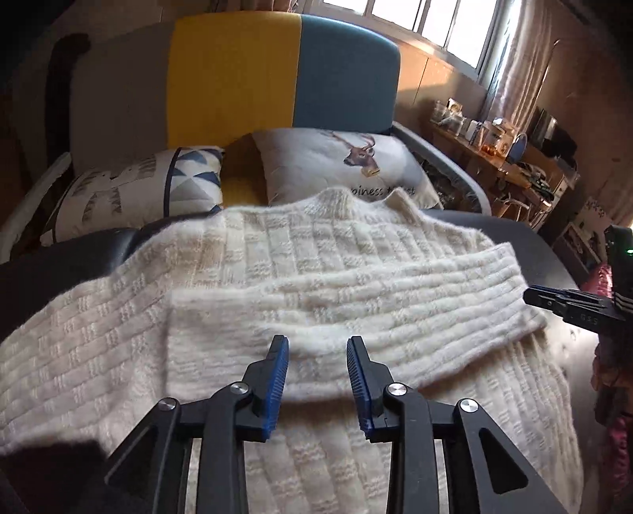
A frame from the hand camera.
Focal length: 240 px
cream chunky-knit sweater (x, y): (301, 285)
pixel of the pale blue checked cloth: not in the image
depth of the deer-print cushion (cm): 55.6
